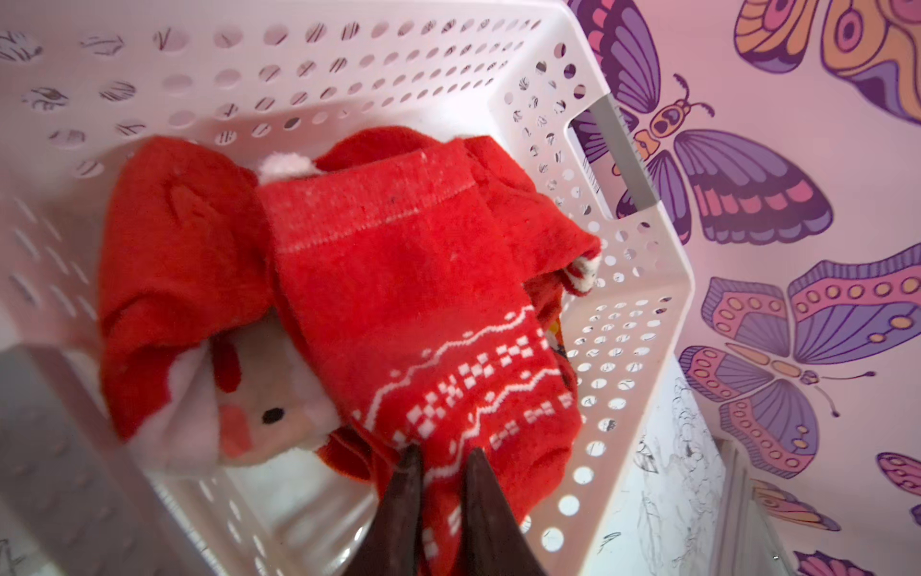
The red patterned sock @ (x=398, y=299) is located 0.05 m from the end effector's fingertips.
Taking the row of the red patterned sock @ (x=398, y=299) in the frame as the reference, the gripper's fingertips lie below it.
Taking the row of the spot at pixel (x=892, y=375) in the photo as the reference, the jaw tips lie below it.
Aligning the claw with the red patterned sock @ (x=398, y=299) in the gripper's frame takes 0.01 m to the left and 0.04 m up.
